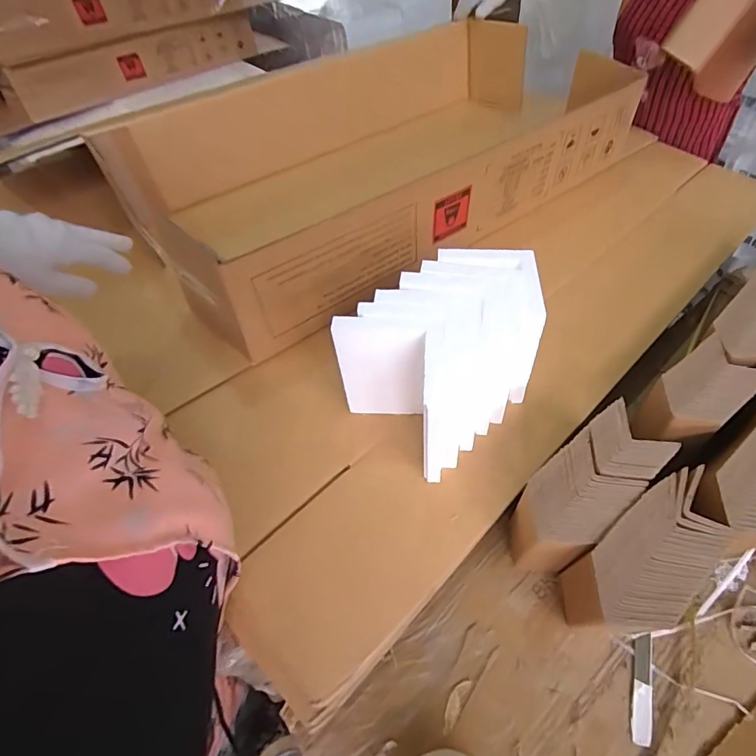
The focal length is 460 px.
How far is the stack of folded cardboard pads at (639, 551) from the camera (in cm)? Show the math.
Edges: (562, 605), (703, 469)
True size across the view: about 21.3 cm
Apparent size = sqrt((703 - 562)^2 + (605 - 469)^2) = 196 px
Distance from the camera = focal length * true size / apparent size = 460 * 21.3 / 196 = 50.0 cm
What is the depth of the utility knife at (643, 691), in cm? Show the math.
Edges: (641, 635), (641, 749)
True size across the view: about 12.3 cm
Apparent size = 749 - 635 = 114 px
Distance from the camera = focal length * true size / apparent size = 460 * 12.3 / 114 = 49.6 cm
